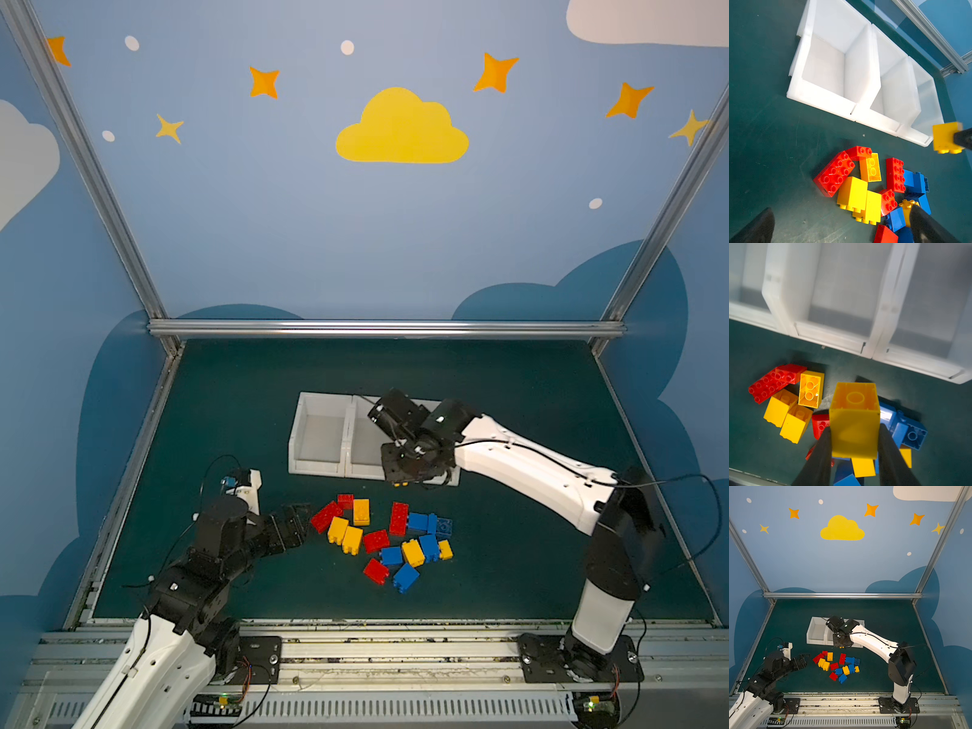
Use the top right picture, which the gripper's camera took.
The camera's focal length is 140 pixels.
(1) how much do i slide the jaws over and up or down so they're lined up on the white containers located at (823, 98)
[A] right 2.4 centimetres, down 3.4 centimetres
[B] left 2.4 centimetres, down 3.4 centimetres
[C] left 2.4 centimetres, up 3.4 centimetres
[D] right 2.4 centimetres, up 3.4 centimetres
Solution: C
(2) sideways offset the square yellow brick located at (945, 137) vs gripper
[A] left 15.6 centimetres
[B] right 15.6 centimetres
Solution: B
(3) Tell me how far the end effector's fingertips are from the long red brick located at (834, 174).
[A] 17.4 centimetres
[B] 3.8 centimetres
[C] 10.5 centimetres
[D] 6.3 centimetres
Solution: C
